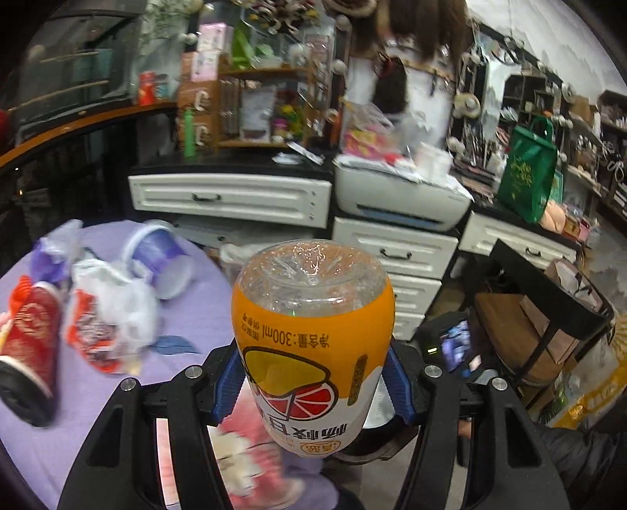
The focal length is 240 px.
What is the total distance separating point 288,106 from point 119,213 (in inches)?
50.10

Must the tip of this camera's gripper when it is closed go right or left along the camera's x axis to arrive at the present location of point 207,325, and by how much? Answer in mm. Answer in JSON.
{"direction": "left", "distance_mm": 115}

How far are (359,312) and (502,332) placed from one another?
81.2 cm

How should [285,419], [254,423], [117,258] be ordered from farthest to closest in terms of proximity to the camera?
[117,258]
[254,423]
[285,419]

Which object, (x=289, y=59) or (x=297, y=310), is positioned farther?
(x=289, y=59)

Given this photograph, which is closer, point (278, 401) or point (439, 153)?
point (278, 401)

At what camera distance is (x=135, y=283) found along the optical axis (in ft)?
0.633

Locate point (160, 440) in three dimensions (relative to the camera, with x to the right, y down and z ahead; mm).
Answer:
(-126, 146, 125)

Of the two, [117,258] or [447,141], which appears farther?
[447,141]

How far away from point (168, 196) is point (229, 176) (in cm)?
27.0

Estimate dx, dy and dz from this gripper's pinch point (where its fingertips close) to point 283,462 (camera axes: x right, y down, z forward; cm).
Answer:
(-2.4, 12.2, 1.0)

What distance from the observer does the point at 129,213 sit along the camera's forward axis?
1177 mm

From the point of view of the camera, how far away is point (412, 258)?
76.8cm

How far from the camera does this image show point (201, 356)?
0.665 feet

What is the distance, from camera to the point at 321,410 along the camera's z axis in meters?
0.077

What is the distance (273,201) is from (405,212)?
0.392 m

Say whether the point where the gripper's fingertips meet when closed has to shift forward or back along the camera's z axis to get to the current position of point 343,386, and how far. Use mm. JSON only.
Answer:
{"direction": "back", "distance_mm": 58}

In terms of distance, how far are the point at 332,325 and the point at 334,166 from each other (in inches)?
25.11

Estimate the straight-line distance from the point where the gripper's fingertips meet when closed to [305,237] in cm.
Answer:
70.3

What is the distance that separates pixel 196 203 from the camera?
735 millimetres

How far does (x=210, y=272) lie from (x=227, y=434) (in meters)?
0.213

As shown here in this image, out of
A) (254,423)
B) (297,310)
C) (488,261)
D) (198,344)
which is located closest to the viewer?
(297,310)

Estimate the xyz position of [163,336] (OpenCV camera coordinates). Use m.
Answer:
(-0.161, 0.078, 0.212)

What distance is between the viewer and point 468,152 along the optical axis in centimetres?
81.3

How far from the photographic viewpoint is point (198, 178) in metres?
0.682

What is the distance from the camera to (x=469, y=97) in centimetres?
64.4

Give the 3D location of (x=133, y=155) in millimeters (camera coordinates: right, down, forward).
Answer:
(-1072, -638, 1017)
